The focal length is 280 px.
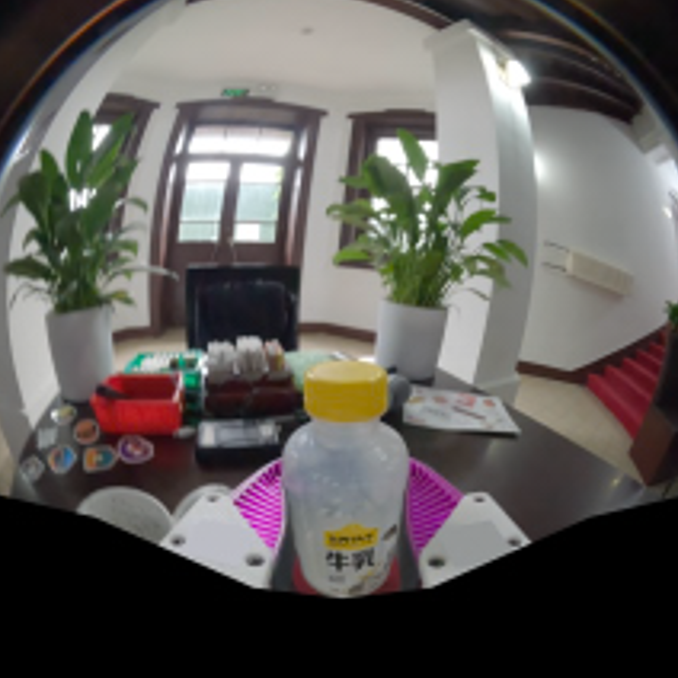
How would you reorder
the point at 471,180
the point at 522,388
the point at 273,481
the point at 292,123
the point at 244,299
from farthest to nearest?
the point at 292,123, the point at 522,388, the point at 471,180, the point at 244,299, the point at 273,481

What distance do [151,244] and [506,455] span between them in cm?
346.6

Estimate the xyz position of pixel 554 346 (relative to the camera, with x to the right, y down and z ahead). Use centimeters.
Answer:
(252.5, 7.9, 254.5)

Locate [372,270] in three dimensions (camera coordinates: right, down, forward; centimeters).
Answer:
(39.6, -81.8, 324.0)

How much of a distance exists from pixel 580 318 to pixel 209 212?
4.674 meters

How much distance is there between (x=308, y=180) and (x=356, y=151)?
28.33 inches

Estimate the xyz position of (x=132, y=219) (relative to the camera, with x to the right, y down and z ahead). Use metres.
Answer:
(-2.367, -1.387, 2.296)

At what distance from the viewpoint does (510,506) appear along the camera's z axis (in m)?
0.231

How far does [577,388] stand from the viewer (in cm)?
231.5

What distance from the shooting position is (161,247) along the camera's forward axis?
8.621 feet

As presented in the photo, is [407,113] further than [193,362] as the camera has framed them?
Yes

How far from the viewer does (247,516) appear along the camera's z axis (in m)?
0.083

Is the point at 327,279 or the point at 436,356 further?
the point at 327,279

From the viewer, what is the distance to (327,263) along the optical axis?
130.22 inches

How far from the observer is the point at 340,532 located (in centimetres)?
9.1

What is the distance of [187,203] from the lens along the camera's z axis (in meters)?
2.763

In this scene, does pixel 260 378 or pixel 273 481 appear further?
pixel 260 378

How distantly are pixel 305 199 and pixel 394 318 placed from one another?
2.919 m

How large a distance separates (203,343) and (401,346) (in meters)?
0.644

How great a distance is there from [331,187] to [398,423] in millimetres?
3261

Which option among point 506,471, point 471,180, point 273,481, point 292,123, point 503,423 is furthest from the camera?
point 292,123

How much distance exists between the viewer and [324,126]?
2.699m

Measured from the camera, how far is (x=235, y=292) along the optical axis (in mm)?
854
